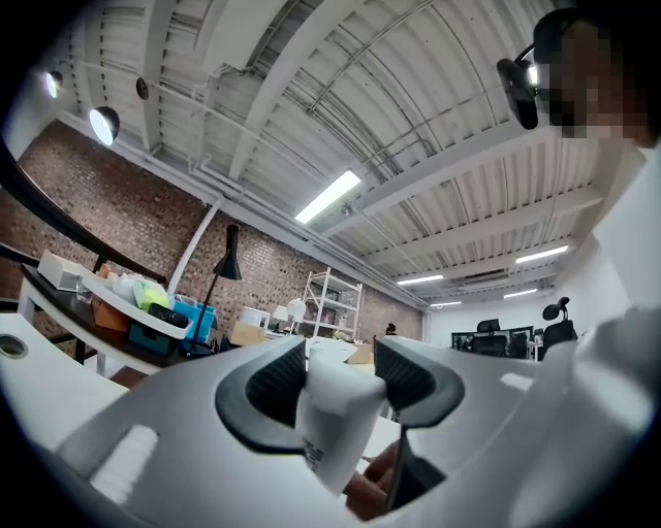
Does the spot at pixel (215, 204) lie beyond 10 feet of the camera?
no
Estimate the distance from the camera to the spot at pixel (228, 241). (in feet) Answer in a sentence.
It's roughly 1.8 feet from the lens.
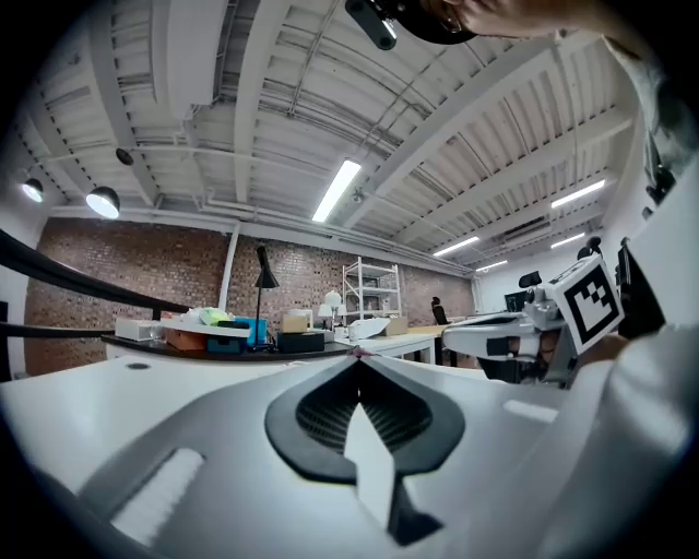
Does the spot at pixel (357, 247) lie beyond 20 feet of the camera?
no
Estimate the distance from the camera to the spot at pixel (421, 278). (in feet) Answer in a sentence.
It's roughly 16.1 feet from the lens.
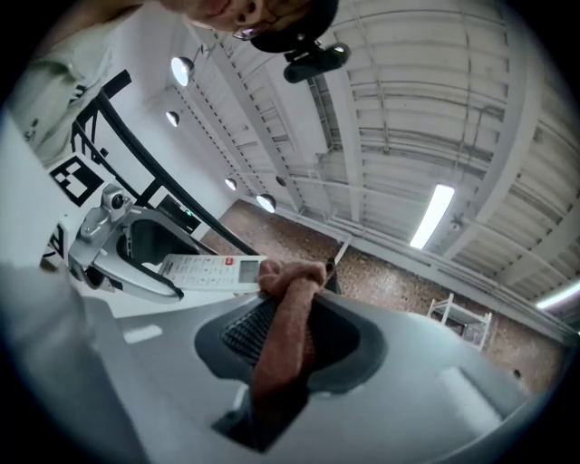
Does the spot at pixel (348, 213) lie beyond 5 feet of the camera?
yes
Estimate the distance from the camera to the spot at pixel (348, 262). (in feet) Answer in a sentence.
It's roughly 9.2 feet from the lens.
